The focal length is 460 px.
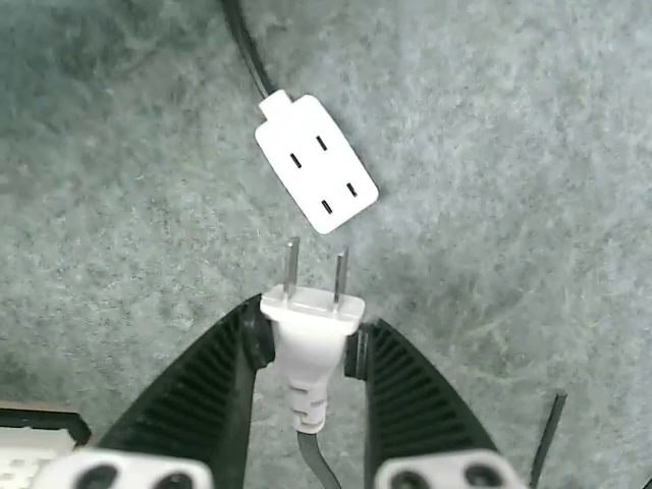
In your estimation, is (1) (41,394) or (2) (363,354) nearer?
(2) (363,354)

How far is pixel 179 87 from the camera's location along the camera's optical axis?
0.182m

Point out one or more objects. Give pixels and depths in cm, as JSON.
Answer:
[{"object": "outlet socket", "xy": [315, 174], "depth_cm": 17.7}, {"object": "white two-prong plug", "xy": [305, 359], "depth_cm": 12.4}]

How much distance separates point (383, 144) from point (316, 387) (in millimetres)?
112

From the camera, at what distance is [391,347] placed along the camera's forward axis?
0.113m

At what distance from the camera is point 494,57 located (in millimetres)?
194

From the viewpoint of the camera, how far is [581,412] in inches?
10.09

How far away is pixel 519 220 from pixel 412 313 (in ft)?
0.220

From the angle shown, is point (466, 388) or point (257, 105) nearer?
point (257, 105)

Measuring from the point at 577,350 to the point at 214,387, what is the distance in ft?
0.702

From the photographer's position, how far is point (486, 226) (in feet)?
0.708

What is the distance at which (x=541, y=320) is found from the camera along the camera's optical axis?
235 millimetres

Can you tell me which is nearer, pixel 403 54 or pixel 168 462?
pixel 168 462

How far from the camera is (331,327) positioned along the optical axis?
11.8cm

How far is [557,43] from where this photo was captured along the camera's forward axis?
19.6 cm

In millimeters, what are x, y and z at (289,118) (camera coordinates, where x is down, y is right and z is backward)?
(-47, -17, -171)

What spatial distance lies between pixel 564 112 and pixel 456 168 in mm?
54

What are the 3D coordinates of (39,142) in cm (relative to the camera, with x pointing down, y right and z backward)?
(-4.0, -11.6, -18.1)
